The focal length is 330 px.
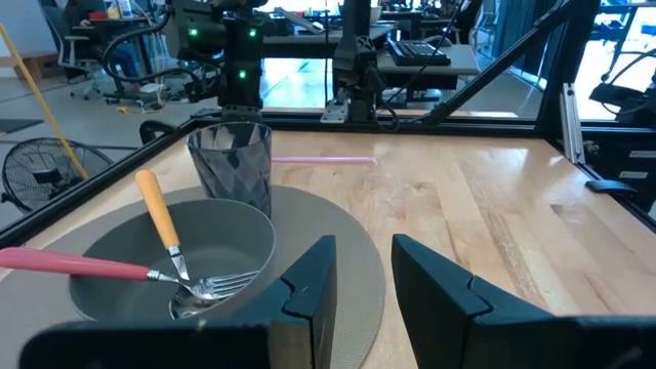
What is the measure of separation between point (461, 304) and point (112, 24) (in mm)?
4570

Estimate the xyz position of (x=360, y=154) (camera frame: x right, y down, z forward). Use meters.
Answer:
(0.056, -0.067, 0.631)

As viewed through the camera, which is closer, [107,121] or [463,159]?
[463,159]

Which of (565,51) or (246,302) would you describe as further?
(565,51)

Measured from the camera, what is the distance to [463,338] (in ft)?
0.198

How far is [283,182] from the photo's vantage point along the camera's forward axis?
1.747 feet

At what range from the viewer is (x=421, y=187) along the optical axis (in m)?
0.516

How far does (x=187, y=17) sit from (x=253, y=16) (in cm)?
8.9

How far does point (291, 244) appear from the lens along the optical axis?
394 mm

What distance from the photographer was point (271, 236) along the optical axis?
1.046ft

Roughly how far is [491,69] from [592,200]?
0.968 feet

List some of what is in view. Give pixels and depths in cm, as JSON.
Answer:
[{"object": "orange-handled fork", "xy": [157, 209], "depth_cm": 33.3}, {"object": "red-handled spoon", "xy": [72, 265], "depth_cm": 25.5}, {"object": "grey bowl", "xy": [247, 231], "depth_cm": 35.5}, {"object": "dark faceted cup", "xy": [231, 158], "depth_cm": 35.2}]

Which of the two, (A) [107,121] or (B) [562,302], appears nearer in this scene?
(B) [562,302]

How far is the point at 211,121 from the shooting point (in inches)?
30.37

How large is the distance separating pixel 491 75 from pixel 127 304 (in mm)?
668

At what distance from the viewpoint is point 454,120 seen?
2.444ft

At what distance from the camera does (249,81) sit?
1.621 feet

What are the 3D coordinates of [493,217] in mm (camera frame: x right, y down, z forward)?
(215, 37, 437)
